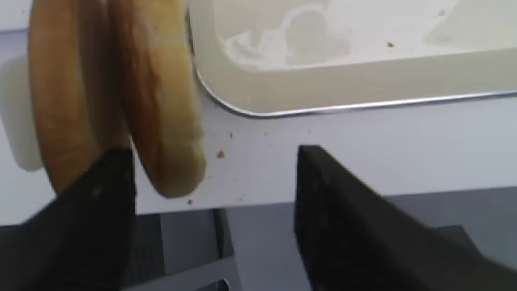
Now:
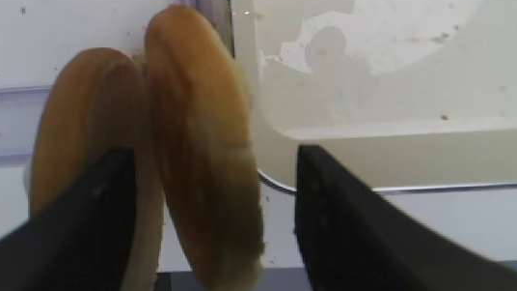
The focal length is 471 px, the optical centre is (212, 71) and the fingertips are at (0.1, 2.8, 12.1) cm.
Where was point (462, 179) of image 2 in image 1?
[410, 96]
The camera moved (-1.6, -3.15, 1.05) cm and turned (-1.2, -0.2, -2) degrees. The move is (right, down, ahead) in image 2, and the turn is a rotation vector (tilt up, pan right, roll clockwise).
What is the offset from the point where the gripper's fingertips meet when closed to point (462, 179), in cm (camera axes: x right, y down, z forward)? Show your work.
In image 1: (410, 96)
Lens distortion: small
Without the rotation = (410, 96) rotated by (1.2, 0.2, 2) degrees = (411, 93)
Disparity in y = 93 − 179 = -86 px
Pixels from centre = 93 − 71 = 22 px
Depth = (focal length × move down − pixels from centre × move ahead) / disparity = (471 × (-3.15) − 22 × 1.05) / (-86) = (-1483.65 − 23.1) / (-86) = -1506.75 / (-86) = 17.5 cm
Right of the camera ≈ 9.2 cm
Down from the camera ≈ 3.9 cm
From the fingertips = (right, down, depth) − fingertips = (9.2, 3.9, 17.5) − (0.1, 2.8, 12.1) = (9.1, 1.1, 5.4) cm
Would the fingertips close on that exact spot? no
